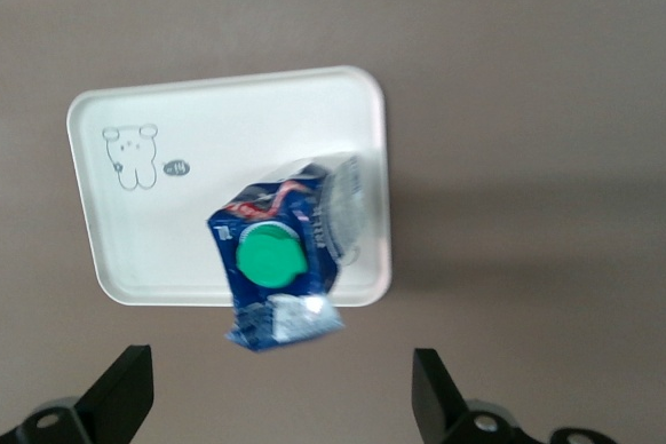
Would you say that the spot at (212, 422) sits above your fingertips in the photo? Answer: no
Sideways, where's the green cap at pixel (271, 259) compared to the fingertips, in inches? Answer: 0.6 in to the left
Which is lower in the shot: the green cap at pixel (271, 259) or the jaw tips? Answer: the jaw tips
